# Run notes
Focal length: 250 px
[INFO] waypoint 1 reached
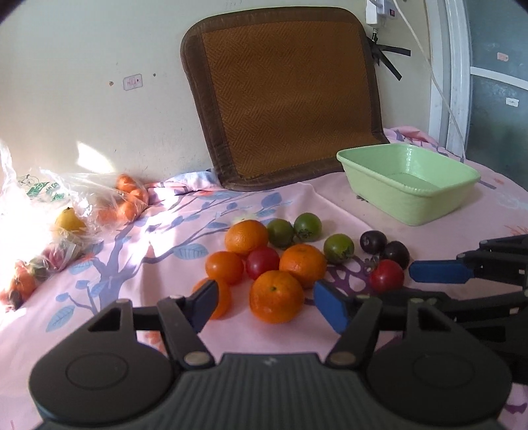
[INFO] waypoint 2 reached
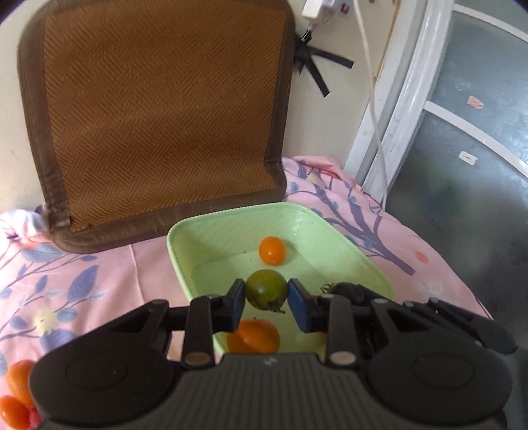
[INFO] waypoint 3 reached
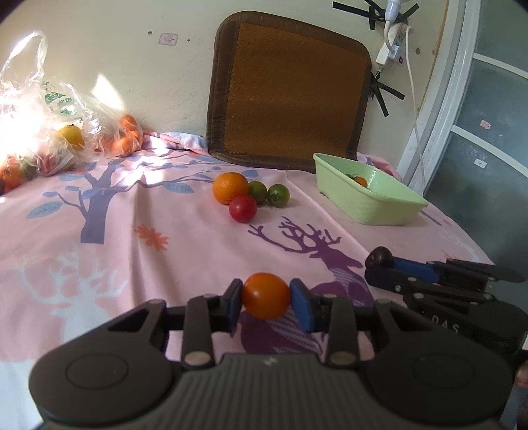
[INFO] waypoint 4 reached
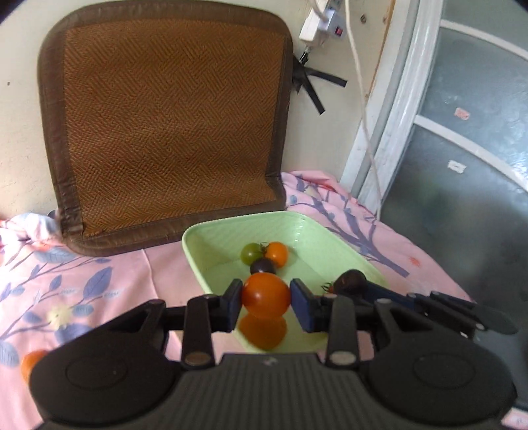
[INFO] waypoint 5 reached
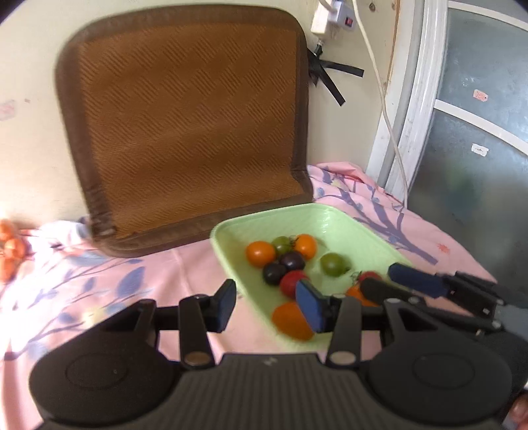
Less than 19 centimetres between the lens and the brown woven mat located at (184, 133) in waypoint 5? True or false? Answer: False
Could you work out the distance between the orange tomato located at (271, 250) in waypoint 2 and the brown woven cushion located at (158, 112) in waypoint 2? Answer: Roughly 22.0 centimetres
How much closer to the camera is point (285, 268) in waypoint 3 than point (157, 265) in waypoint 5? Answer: 5.2 centimetres
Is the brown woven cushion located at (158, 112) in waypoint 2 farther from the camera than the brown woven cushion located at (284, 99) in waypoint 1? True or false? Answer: False
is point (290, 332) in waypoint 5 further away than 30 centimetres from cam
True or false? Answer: False
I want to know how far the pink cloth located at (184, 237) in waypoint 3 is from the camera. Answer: Roughly 21.3 centimetres
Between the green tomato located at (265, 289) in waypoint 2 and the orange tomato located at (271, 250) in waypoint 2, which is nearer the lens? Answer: The green tomato
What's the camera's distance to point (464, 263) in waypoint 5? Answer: Roughly 32.4 centimetres
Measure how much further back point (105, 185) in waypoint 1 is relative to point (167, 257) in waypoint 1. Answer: Roughly 8.9 centimetres
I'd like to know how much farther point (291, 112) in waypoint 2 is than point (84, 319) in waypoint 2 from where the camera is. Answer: Roughly 24.6 centimetres
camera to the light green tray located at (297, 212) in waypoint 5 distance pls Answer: Roughly 30.8 centimetres
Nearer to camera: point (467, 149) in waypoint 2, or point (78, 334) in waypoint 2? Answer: Point (78, 334) in waypoint 2
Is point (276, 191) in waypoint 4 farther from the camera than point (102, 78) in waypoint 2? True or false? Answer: True
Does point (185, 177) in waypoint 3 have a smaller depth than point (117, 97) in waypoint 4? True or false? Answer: False
